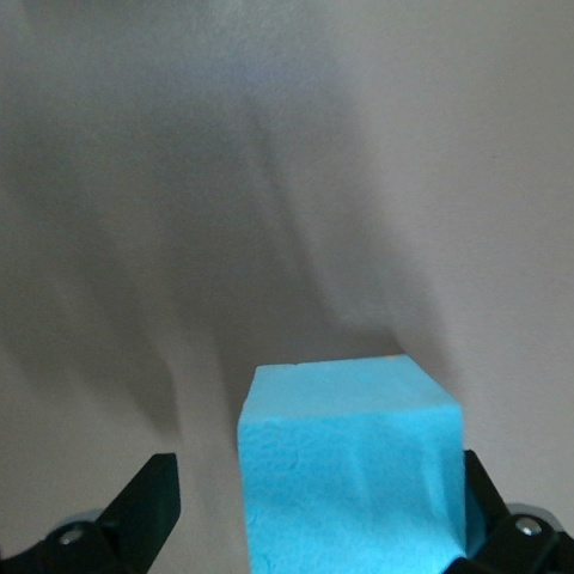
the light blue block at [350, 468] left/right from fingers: Right: 0.01 meters
